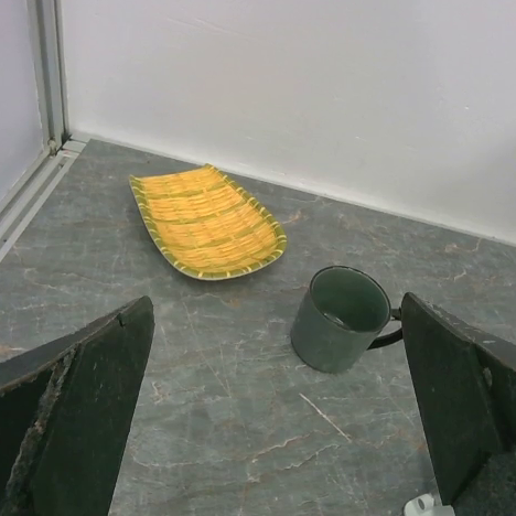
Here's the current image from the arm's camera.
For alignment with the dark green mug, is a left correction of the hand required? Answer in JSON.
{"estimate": false}

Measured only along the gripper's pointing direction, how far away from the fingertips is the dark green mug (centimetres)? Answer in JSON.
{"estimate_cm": 19.2}

